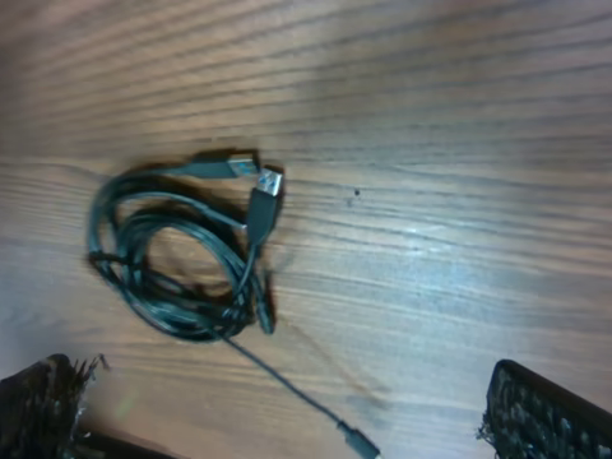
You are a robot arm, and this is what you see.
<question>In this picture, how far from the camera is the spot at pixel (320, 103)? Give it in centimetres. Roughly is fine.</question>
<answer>approximately 19 centimetres</answer>
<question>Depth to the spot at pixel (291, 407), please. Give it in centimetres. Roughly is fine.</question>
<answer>approximately 33 centimetres</answer>
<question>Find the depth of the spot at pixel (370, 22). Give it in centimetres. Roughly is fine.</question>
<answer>approximately 17 centimetres</answer>
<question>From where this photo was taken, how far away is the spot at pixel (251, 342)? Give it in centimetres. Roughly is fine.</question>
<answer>approximately 30 centimetres</answer>
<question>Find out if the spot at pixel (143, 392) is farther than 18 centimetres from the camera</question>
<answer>yes</answer>
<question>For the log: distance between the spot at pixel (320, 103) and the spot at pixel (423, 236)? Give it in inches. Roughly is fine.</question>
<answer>approximately 3 inches</answer>
